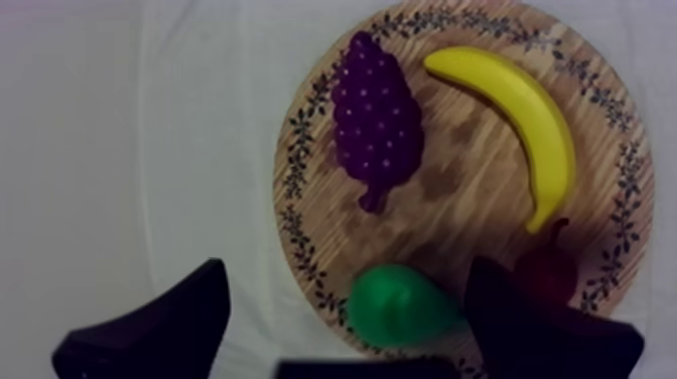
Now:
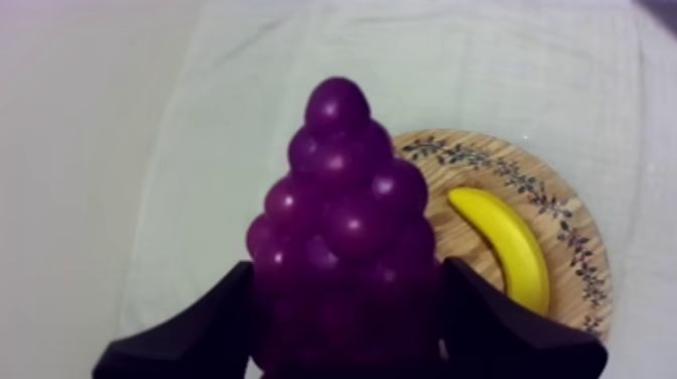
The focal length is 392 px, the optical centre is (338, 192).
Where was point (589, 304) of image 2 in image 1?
[618, 131]
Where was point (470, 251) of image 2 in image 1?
[469, 116]
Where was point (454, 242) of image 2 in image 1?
[449, 112]
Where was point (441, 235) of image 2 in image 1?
[433, 109]
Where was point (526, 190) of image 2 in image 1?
[503, 32]
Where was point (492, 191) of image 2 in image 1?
[468, 44]
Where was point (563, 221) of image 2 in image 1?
[555, 50]
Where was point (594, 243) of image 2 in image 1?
[597, 63]
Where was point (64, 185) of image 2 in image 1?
[61, 212]
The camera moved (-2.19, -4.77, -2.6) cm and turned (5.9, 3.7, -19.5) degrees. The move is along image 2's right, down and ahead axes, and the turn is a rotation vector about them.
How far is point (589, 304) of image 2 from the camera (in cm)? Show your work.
Match in image 1: (618, 131)
Lens distortion: too large to triangulate
Depth: about 27.2 cm
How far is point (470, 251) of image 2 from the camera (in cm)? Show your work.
Match in image 1: (469, 116)
Lens distortion: too large to triangulate
Depth: about 32.8 cm
